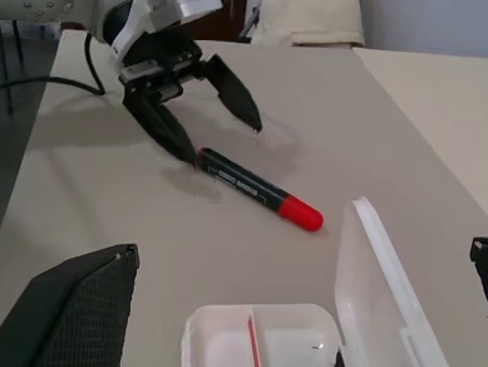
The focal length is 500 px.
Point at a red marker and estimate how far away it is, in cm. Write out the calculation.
Position in the image: (213, 164)
Opposite edges: (198, 155), (321, 226)
Size in the image = sqrt((321 - 198)^2 + (226 - 155)^2) = 142 px
Real size: about 11.5 cm
Distance from the camera = focal length * real size / size in the image = 500 * 11.5 / 142 = 40.5 cm
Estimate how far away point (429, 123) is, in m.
0.57
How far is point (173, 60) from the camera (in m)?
0.37
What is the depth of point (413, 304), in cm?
19.2
